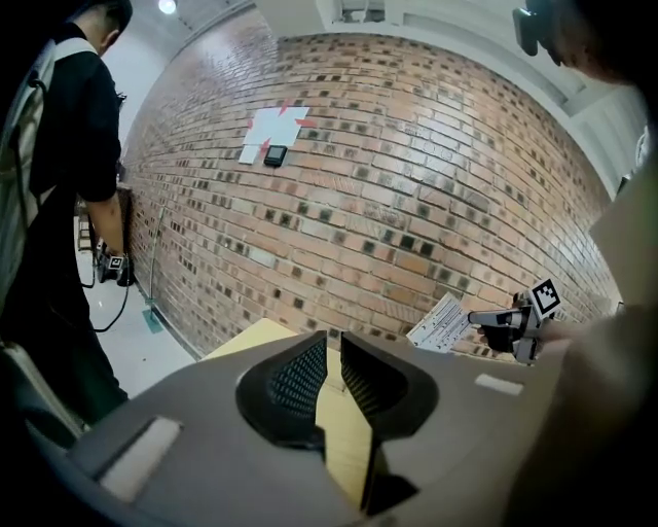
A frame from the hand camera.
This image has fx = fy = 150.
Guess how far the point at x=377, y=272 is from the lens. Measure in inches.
20.9
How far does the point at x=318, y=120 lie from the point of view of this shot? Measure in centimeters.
50.9
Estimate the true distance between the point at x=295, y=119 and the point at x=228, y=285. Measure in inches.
32.7
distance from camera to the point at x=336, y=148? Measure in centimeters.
51.0
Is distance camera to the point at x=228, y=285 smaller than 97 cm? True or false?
True.
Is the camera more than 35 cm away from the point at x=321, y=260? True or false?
True.
